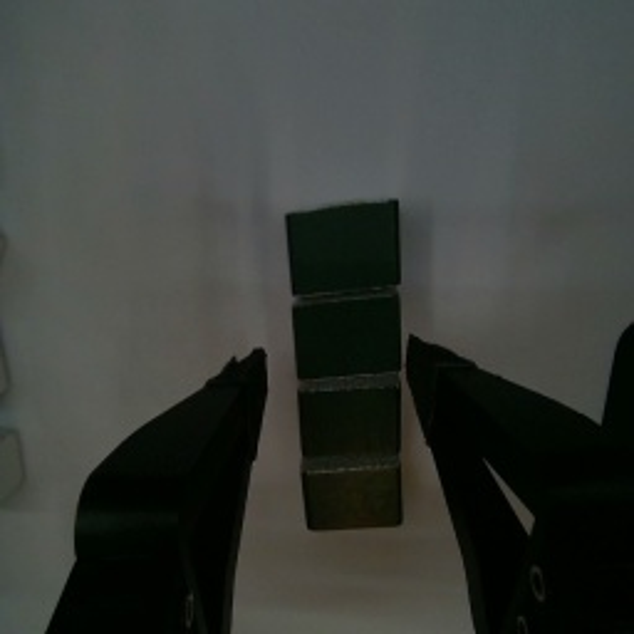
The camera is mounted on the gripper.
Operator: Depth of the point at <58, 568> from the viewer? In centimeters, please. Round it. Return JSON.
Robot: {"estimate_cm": 20}
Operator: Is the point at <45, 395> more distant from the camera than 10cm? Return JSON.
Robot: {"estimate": true}
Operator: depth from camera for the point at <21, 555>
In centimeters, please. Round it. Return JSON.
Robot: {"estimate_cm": 20}
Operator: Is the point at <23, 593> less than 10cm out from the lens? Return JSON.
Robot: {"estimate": false}
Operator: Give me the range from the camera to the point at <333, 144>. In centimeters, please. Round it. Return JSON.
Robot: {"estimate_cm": 15}
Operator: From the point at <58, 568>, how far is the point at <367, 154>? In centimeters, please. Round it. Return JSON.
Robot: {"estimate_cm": 21}
